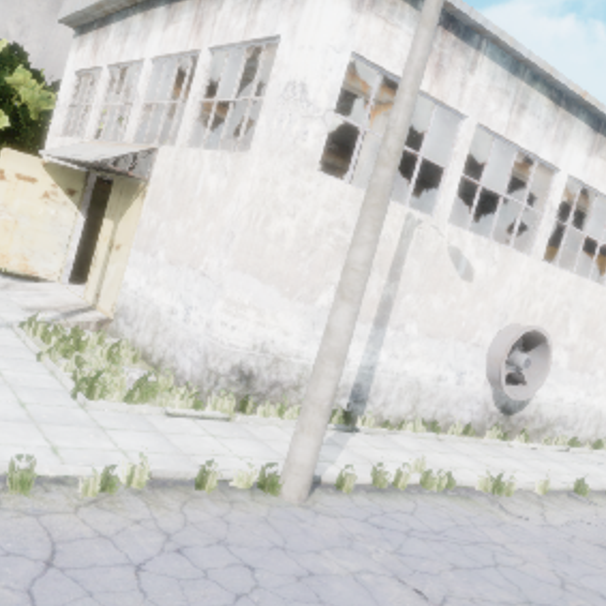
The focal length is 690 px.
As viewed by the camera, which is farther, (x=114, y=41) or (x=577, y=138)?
(x=114, y=41)

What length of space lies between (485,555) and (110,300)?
1347 centimetres

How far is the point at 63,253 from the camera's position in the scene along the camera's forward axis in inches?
957

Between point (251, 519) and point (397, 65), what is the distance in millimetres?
10451

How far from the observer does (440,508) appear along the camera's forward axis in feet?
38.7

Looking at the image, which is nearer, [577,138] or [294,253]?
[294,253]

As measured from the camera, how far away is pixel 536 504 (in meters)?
13.7

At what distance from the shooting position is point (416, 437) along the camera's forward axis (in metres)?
16.9

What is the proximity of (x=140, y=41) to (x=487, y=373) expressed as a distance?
14.8 meters

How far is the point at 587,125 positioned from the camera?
19060 millimetres

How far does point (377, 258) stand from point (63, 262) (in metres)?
12.9

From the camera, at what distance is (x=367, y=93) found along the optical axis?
18365mm

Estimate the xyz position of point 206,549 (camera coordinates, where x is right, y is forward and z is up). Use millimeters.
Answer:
(-1082, 8116, -2868)

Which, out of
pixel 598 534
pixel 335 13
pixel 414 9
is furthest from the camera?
pixel 414 9

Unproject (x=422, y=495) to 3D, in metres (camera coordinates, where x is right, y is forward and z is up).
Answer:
(2.23, 12.29, -3.52)

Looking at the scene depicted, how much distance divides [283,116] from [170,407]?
6.23 metres

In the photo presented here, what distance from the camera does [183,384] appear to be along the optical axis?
51.0ft

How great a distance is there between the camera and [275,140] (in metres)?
14.3

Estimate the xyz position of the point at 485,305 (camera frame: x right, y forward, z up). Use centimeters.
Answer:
(503, 1830, -5)

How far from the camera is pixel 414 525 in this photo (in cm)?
1061

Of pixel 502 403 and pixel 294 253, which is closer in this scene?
pixel 294 253

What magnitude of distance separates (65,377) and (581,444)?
16.8 m

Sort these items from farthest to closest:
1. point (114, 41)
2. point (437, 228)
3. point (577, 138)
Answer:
1. point (114, 41)
2. point (577, 138)
3. point (437, 228)
